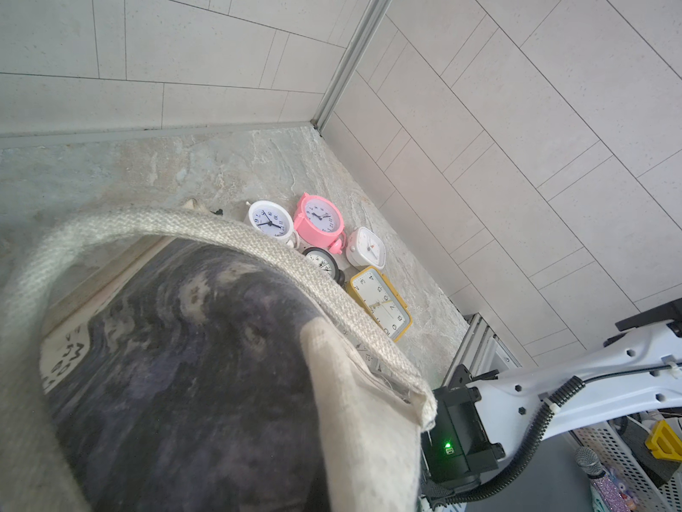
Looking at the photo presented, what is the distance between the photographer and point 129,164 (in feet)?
1.579

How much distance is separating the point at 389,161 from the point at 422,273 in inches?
11.98

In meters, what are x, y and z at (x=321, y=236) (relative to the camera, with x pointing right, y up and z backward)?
(-0.040, 0.037, -0.595)

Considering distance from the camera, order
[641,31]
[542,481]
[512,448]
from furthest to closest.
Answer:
[542,481] > [641,31] > [512,448]

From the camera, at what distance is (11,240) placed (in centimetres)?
35.1

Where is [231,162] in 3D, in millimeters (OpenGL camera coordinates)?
(-224, 178, -601)

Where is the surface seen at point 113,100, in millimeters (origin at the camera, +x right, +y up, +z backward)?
(-367, 235, -484)

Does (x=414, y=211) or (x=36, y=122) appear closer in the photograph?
(x=36, y=122)

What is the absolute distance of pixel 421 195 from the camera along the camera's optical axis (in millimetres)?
782

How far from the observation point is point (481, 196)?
0.698m

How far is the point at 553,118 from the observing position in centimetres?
57.8

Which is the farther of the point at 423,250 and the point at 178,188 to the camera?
the point at 423,250

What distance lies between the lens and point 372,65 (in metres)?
0.742

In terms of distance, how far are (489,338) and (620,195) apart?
41.4cm

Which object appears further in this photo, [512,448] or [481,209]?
[481,209]

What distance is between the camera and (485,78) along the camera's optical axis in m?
0.622

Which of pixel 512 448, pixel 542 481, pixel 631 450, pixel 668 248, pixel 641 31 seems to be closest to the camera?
pixel 512 448

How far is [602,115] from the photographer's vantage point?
1.757ft

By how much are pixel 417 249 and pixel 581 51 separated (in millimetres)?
511

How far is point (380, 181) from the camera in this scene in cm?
84.0

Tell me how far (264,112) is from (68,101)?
369 mm

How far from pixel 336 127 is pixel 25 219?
693 millimetres

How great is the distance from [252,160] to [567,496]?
988 millimetres
